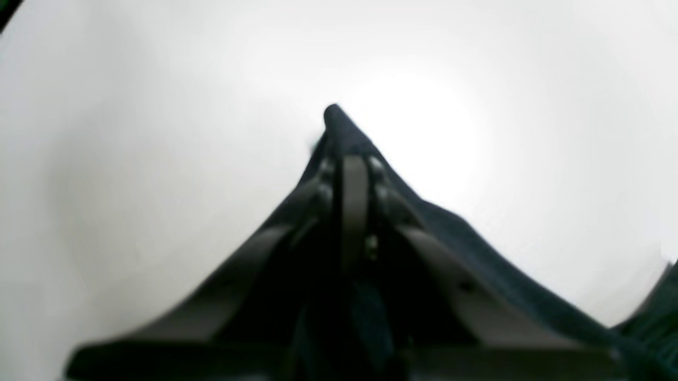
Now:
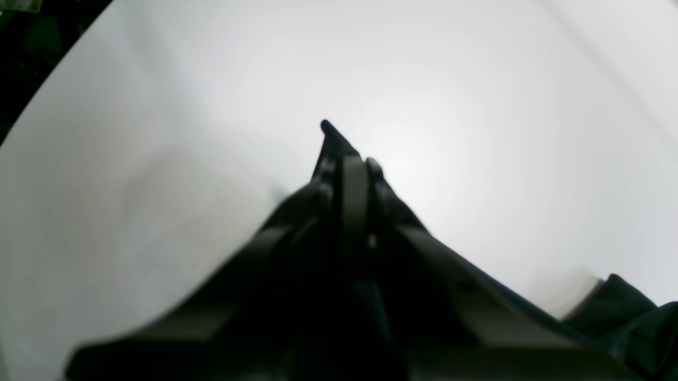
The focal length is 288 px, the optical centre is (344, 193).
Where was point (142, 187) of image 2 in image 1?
[74, 160]
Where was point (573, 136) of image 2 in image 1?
[628, 78]
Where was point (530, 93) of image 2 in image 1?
[570, 26]
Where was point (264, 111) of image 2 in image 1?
[228, 60]
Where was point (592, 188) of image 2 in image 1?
[655, 144]
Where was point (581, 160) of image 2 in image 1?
[640, 109]
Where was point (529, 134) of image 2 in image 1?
[571, 77]
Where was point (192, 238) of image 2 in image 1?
[136, 223]
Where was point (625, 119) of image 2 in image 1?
out of view
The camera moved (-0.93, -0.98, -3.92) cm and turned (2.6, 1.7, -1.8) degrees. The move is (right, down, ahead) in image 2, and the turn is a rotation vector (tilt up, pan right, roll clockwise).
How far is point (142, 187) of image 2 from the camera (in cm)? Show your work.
Same point in image 1: (74, 160)
Lens distortion: small
With the camera's turn undone = (74, 160) rotated by (-2.6, -1.7, 1.8) degrees = (60, 164)
Disparity in x = 60 - 142 = -82 px
Pixels from centre = 60 - 344 = -284 px
Depth = (focal length × move right - pixels from centre × move ahead) / disparity = (288 × (-0.93) - (-284) × (-3.92)) / (-82) = (-267.84 - 1113.28) / (-82) = -1381.12 / (-82) = 16.8 cm
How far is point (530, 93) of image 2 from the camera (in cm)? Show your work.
Same point in image 1: (570, 26)
Lens distortion: small
With the camera's turn undone = (570, 26) rotated by (-2.6, -1.7, 1.8) degrees = (556, 53)
Disparity in y = 53 - 93 = -40 px
Pixels from centre = 53 - 193 = -140 px
Depth = (focal length × move down - pixels from centre × move ahead) / disparity = (288 × (-0.98) - (-140) × (-3.92)) / (-40) = (-282.24 - 548.8) / (-40) = -831.04 / (-40) = 20.8 cm
